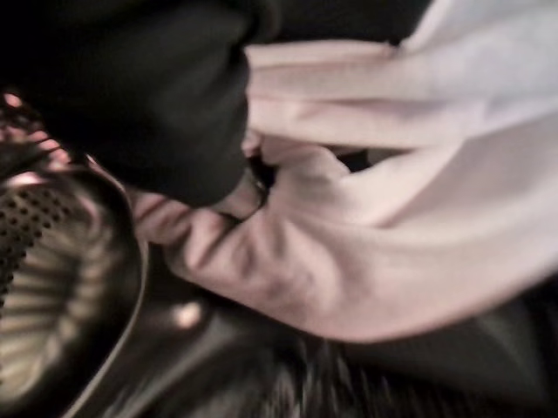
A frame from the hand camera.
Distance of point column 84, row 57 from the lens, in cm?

7.5 cm

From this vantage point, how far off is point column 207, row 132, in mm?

77 mm

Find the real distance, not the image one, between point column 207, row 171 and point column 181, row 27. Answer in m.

0.039 m

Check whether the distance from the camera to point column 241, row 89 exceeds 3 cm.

Yes

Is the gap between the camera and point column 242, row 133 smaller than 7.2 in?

Yes

